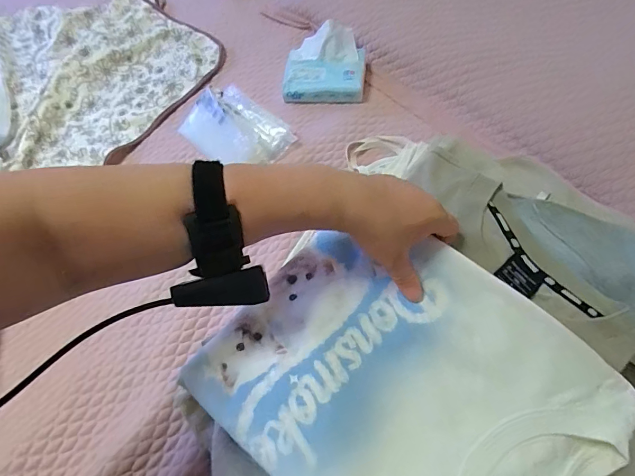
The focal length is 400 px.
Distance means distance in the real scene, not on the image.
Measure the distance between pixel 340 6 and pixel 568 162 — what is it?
1.560ft

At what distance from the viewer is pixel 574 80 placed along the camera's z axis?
1.878 feet

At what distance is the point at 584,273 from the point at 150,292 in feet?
1.686

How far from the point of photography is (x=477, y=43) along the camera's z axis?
2.080ft

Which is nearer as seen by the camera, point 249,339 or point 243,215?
point 243,215

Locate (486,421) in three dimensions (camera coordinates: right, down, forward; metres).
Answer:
(0.143, 0.155, 0.341)

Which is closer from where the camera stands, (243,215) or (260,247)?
(243,215)

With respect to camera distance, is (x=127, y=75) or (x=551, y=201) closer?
(x=551, y=201)

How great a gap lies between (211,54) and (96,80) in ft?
0.719

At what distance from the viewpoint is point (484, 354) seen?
35.8 cm

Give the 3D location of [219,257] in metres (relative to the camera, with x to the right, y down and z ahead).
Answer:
(-0.071, 0.014, 0.294)

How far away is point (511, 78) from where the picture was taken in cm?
59.8

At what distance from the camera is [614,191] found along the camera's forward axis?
0.522 meters

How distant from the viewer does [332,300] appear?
375mm

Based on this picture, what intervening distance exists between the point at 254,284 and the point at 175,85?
569mm

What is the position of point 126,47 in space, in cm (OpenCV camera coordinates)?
(-37.2, -37.0, 78.3)

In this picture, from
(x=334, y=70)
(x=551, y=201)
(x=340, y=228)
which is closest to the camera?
(x=340, y=228)

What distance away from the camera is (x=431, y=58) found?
0.656m

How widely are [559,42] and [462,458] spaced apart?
0.606 meters

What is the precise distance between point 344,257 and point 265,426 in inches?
6.46

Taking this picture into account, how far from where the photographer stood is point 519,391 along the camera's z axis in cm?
35.0

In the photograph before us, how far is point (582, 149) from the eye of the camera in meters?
0.541

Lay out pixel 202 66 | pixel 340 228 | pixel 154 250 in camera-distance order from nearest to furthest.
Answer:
pixel 154 250, pixel 340 228, pixel 202 66
